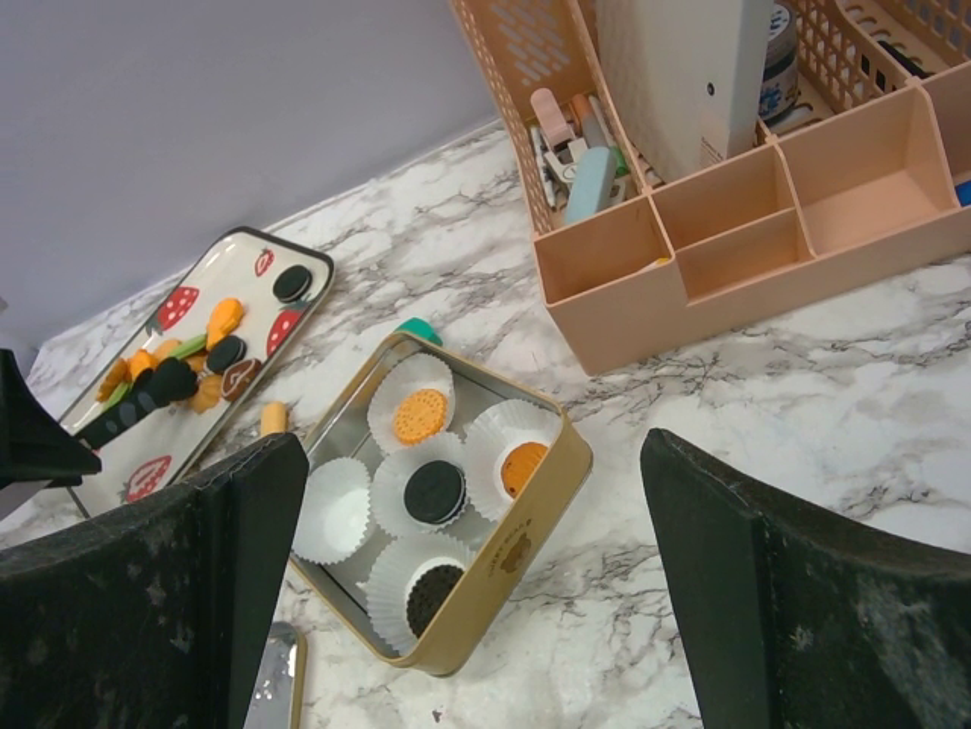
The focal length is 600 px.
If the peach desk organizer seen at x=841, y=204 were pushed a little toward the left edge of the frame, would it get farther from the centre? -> no
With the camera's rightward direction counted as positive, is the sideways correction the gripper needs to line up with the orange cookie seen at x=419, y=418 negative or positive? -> negative
